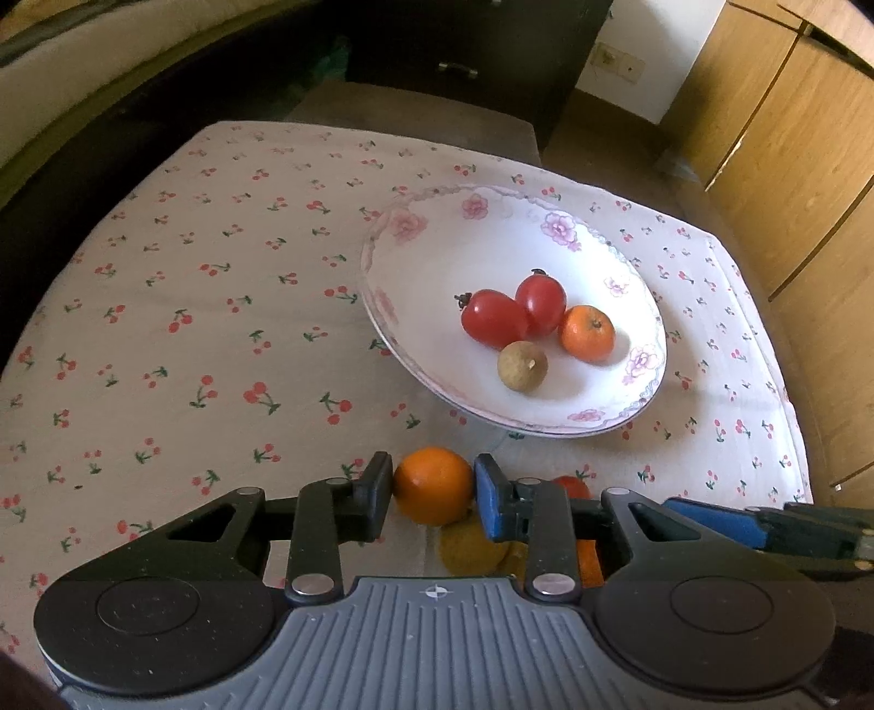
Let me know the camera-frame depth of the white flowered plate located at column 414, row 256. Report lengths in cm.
Looks like 24.2 cm.

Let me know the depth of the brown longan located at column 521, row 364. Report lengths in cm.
Looks like 19.3 cm.

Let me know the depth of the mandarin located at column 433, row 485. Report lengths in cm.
Looks like 14.1 cm.

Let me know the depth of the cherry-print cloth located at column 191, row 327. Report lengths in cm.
Looks like 19.5 cm.

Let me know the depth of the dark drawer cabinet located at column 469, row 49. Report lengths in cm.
Looks like 73.0 cm.

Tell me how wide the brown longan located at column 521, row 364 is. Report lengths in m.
Something like 0.026 m.

